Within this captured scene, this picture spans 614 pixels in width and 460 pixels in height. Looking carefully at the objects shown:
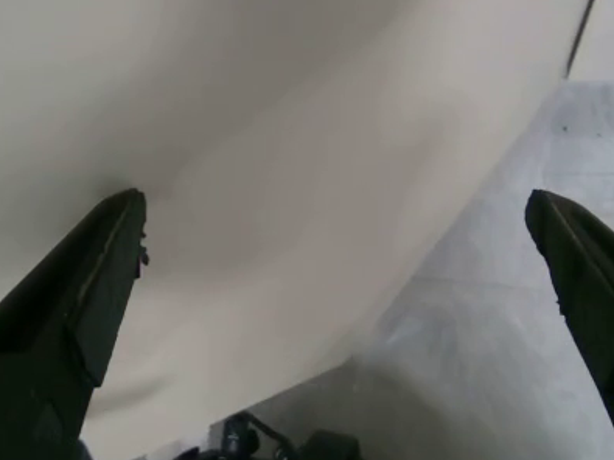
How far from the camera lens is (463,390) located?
68.1 cm

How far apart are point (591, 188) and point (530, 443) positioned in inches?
12.95

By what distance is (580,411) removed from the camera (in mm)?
632

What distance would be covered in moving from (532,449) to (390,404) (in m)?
0.180

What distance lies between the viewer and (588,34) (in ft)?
1.499

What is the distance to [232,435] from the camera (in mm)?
540

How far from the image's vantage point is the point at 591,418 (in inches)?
24.70

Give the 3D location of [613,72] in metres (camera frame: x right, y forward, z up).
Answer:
(0.313, 0.523, 0.162)

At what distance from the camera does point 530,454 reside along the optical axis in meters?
0.645

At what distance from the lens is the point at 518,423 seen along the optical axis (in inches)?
25.73

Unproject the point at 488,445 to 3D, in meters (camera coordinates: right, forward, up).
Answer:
(0.231, 0.663, -0.273)

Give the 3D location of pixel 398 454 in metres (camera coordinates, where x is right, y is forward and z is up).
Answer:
(0.124, 0.701, -0.302)

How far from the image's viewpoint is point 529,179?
685 mm

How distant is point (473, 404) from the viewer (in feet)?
2.215
